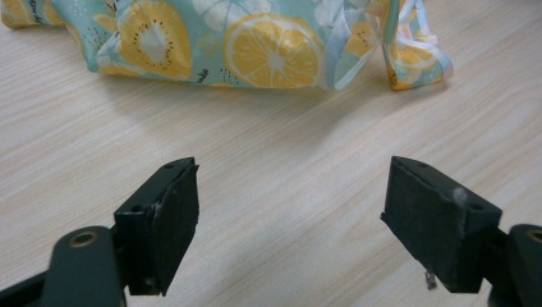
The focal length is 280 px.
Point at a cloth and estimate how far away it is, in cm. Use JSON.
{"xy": [278, 44], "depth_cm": 14.3}
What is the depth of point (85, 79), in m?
0.20
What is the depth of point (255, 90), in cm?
18.6
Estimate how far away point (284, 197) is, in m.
0.14
